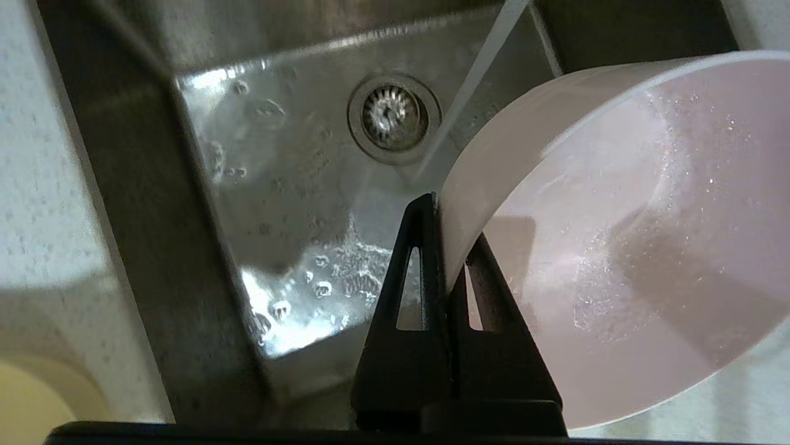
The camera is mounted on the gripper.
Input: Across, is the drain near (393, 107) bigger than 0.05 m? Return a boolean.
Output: true
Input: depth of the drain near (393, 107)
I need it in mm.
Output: 501
